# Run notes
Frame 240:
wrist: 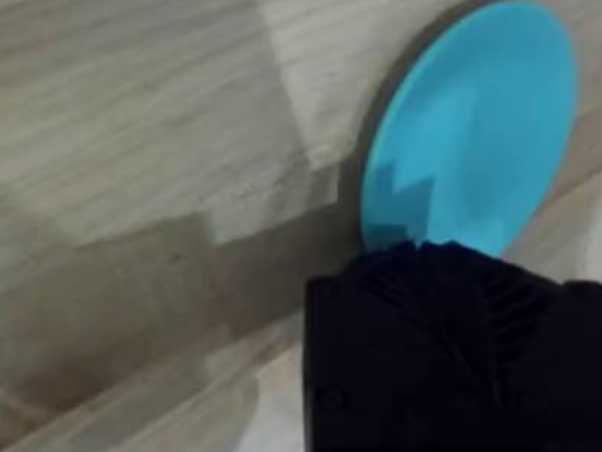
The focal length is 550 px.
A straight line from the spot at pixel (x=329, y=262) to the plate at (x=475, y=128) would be 75 millimetres long.
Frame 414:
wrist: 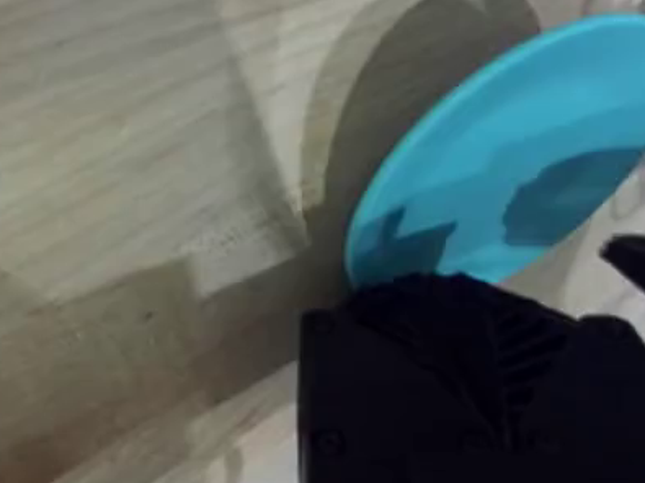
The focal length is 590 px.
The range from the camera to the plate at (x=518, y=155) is 194 millimetres.
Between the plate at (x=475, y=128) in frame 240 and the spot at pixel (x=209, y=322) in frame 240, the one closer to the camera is the spot at pixel (x=209, y=322) in frame 240.
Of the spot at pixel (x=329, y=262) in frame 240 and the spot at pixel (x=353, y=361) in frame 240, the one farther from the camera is the spot at pixel (x=329, y=262) in frame 240.
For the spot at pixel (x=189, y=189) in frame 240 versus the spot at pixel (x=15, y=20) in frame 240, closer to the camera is the spot at pixel (x=15, y=20) in frame 240.
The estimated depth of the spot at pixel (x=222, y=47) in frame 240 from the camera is 139 millimetres.
